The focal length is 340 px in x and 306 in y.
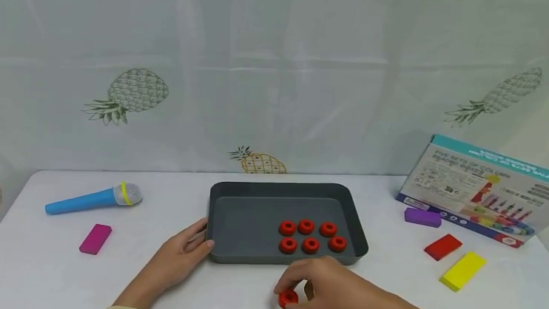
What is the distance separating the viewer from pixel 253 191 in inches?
25.25

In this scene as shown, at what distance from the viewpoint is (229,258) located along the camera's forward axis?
54.9cm

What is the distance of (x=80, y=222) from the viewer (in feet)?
1.893

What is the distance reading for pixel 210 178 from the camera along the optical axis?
2.322 feet

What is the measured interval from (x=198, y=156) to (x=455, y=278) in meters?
0.515

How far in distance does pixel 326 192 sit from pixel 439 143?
0.688 ft

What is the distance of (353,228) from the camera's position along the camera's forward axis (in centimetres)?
62.1

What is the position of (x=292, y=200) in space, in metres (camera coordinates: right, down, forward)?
(0.034, 0.099, 0.651)

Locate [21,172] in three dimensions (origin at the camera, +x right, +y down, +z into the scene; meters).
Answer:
(-0.513, 0.037, 0.637)

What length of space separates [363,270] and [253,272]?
183mm

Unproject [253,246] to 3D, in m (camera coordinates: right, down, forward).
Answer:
(-0.036, 0.178, 0.575)

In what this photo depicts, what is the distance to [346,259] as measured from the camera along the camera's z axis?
1.901 feet

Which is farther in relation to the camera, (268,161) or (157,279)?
(268,161)

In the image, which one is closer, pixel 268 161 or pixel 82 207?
pixel 82 207

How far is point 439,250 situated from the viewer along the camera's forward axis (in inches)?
23.78

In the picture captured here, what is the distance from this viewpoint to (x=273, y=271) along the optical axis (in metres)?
0.545

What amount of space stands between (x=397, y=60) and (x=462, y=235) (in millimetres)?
364

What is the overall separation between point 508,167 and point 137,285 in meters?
0.590

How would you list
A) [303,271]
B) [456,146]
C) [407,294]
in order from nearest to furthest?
[303,271] → [407,294] → [456,146]

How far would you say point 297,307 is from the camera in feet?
1.338

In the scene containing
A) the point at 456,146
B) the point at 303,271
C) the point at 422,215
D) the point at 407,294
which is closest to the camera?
the point at 303,271

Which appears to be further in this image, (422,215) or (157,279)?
(422,215)

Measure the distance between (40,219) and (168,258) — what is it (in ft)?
1.000
